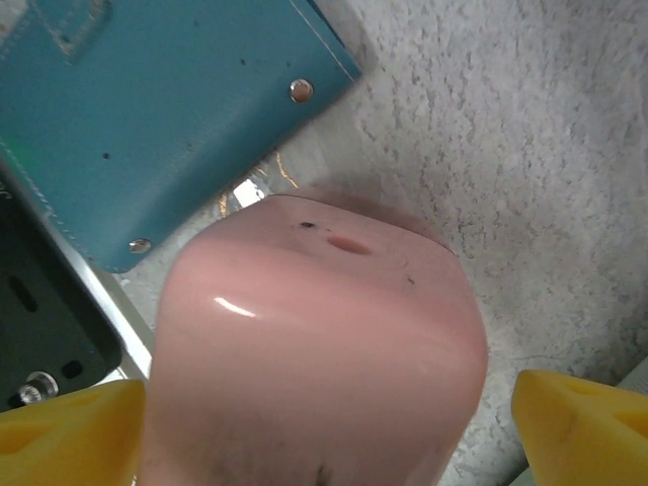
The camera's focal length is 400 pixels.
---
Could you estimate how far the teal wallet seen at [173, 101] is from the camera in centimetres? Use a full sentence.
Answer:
The range from the camera to the teal wallet seen at [173, 101] is 11.2 cm.
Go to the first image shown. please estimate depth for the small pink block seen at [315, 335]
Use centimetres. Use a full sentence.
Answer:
The z-distance from the camera to the small pink block seen at [315, 335] is 5.7 cm.
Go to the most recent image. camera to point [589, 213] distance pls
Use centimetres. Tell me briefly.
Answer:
The camera is separated from point [589, 213] by 11.7 cm.
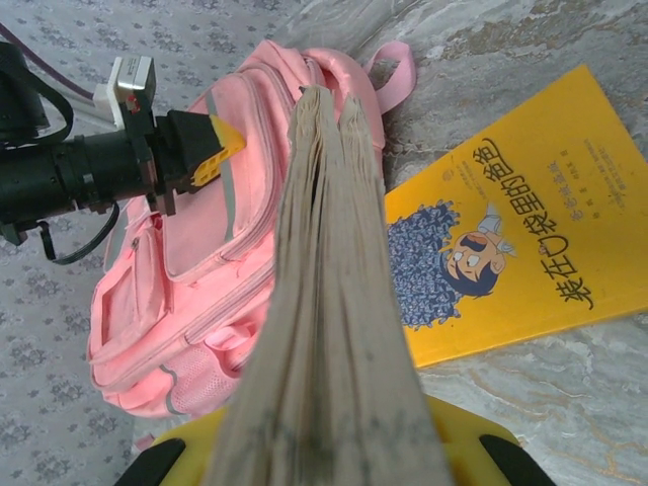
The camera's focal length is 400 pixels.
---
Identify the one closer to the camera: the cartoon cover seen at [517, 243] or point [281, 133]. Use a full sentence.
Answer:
Out of the cartoon cover seen at [517, 243] and point [281, 133], closest to the camera is the cartoon cover seen at [517, 243].
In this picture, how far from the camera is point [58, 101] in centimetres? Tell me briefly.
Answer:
The camera sees point [58, 101] at a depth of 30.6 cm.
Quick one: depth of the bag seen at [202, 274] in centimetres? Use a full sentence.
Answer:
The estimated depth of the bag seen at [202, 274] from the camera is 35.6 cm.
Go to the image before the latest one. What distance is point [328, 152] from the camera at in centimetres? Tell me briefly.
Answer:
The distance from the camera to point [328, 152] is 12.7 cm.
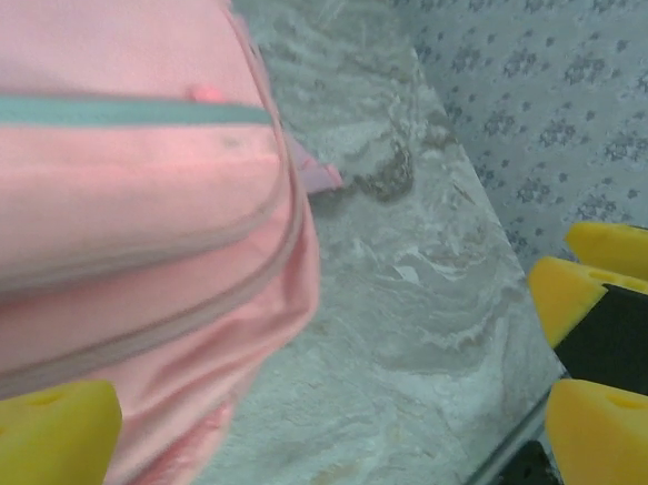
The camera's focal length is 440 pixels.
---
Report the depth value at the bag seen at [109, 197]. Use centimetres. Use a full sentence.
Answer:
The bag seen at [109, 197] lies at roughly 15.5 cm from the camera.
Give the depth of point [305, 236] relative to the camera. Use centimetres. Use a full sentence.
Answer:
Relative to the camera, point [305, 236] sits at a depth of 24.5 cm.
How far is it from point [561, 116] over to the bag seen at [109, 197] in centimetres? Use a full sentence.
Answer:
The distance separating point [561, 116] and the bag seen at [109, 197] is roughly 61.6 cm.
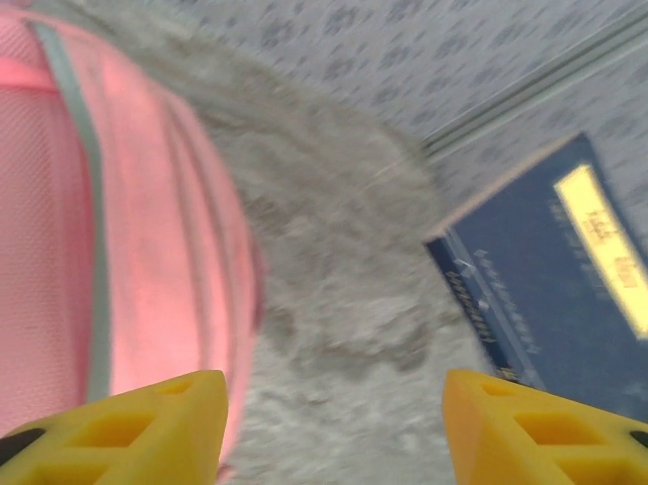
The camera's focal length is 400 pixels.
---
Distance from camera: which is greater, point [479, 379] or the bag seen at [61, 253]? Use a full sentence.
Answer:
Given point [479, 379] and the bag seen at [61, 253], the farther one from the lens is the bag seen at [61, 253].
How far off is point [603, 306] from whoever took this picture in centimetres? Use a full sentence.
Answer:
From where the picture was taken, point [603, 306] is about 19.1 cm away.
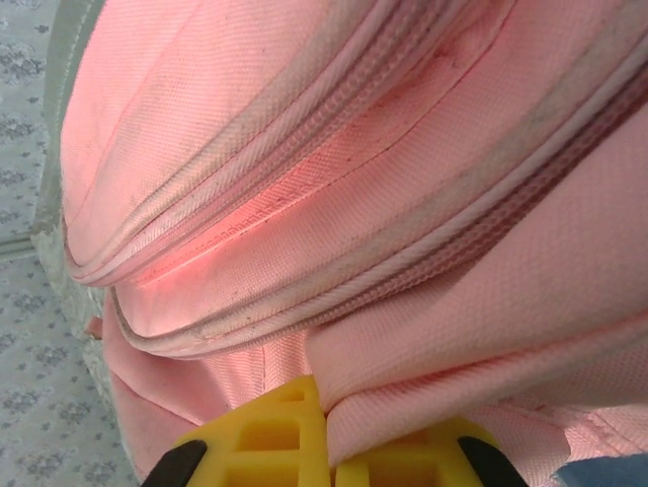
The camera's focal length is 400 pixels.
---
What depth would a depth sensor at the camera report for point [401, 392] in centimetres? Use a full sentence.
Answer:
Relative to the camera, point [401, 392] sits at a depth of 6.4 cm.
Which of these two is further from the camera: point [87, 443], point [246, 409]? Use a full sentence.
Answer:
Of point [87, 443] and point [246, 409], the one farther from the camera is point [87, 443].
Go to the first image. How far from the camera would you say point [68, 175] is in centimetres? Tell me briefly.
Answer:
The distance from the camera to point [68, 175] is 12.3 cm.
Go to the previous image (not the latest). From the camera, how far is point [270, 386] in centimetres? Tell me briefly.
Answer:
Along the camera's viewing axis, point [270, 386] is 37.9 cm out.
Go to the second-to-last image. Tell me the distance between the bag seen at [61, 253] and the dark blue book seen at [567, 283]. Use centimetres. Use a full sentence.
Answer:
From the bag seen at [61, 253] to the dark blue book seen at [567, 283] it is 22.3 cm.
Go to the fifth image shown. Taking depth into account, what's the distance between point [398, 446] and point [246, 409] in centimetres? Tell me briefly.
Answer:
As the crow flies, point [398, 446] to point [246, 409] is 2.9 cm.
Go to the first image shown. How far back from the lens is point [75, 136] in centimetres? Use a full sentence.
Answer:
As far as I can tell, point [75, 136] is 12.0 cm from the camera.
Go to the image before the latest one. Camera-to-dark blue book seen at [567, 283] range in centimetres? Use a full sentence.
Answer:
In camera coordinates, the dark blue book seen at [567, 283] has a depth of 18.3 cm.
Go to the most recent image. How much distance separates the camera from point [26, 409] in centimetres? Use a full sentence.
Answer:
Seen from the camera, point [26, 409] lies at a depth of 67.6 cm.
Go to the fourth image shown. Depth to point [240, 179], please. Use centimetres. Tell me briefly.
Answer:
The camera depth at point [240, 179] is 44.2 cm.
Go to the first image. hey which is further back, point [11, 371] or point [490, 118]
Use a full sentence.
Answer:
Depth comparison of point [11, 371] and point [490, 118]: the farther is point [11, 371].
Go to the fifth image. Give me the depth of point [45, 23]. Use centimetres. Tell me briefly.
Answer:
Measured from the camera, point [45, 23] is 48.2 cm away.
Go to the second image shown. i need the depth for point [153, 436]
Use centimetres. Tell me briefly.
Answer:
The camera depth at point [153, 436] is 60.7 cm.
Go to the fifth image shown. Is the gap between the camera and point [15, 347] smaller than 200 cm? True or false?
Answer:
true
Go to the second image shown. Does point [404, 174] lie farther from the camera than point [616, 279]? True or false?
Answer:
true
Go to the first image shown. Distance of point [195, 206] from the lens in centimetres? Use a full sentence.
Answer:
As far as I can tell, point [195, 206] is 13.0 cm from the camera.
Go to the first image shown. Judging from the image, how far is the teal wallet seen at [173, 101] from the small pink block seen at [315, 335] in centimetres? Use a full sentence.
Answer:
The small pink block seen at [315, 335] lies at a distance from the teal wallet seen at [173, 101] of about 8.7 cm.
